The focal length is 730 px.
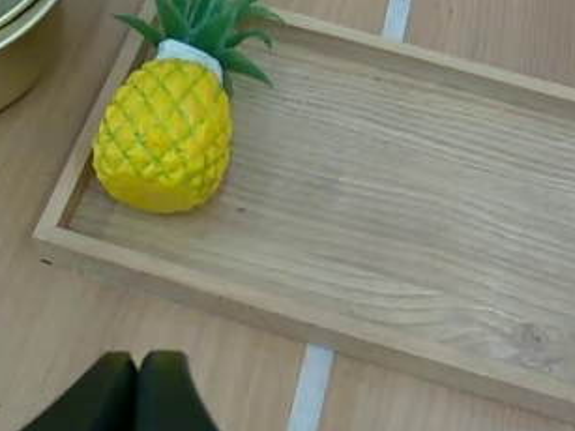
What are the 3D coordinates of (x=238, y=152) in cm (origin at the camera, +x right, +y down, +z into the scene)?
(-2.4, -3.1, 35.5)

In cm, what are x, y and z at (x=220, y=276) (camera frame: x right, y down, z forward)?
(-3.1, 2.7, 32.7)

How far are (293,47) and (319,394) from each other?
0.180m

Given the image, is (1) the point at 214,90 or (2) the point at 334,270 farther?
(2) the point at 334,270

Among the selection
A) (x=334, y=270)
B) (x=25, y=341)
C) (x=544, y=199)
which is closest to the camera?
(x=25, y=341)

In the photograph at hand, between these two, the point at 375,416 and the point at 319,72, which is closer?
the point at 375,416

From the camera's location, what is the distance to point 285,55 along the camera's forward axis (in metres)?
0.384

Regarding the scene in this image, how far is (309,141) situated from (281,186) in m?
0.030

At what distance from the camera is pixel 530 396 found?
12.26 inches

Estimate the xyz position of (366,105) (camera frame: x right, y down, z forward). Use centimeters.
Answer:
(3.9, -5.6, 37.6)

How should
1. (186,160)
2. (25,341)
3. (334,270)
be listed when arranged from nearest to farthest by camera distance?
(186,160)
(25,341)
(334,270)

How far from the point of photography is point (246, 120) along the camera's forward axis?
0.364 metres

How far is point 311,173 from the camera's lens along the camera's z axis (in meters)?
0.355

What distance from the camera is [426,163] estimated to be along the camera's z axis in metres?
0.365

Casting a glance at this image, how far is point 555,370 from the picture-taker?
32.7cm

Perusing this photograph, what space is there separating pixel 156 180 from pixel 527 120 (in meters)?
0.201

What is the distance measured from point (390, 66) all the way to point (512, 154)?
0.076 m

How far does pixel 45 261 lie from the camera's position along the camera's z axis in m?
0.326

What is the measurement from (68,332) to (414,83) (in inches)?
8.42

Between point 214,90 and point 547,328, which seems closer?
point 214,90

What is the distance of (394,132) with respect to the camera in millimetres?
371

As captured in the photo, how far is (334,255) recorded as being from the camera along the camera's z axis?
0.338 metres

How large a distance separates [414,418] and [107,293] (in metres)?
0.144
